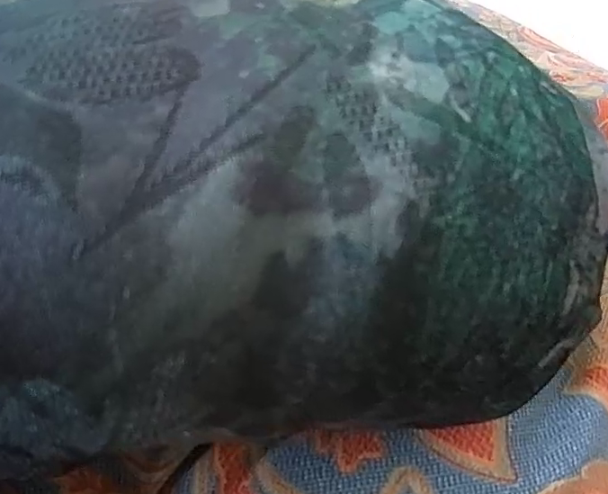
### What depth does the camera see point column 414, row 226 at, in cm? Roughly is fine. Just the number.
18

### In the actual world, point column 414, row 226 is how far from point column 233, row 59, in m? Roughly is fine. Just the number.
0.08

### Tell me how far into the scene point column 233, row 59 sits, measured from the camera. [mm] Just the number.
170

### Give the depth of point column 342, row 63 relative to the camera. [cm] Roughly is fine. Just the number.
18

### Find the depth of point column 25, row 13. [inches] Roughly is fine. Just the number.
6

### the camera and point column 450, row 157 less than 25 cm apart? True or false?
true

